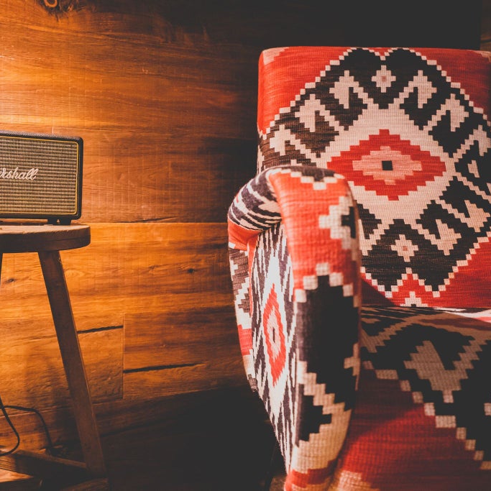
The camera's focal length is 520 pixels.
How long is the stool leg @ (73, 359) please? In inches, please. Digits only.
15.5

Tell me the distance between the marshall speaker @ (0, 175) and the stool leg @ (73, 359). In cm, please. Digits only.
34.2

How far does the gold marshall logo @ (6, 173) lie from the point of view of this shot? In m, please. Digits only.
0.897

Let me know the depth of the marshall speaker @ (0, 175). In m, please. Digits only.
0.893

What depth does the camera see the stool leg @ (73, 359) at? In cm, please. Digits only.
89.6

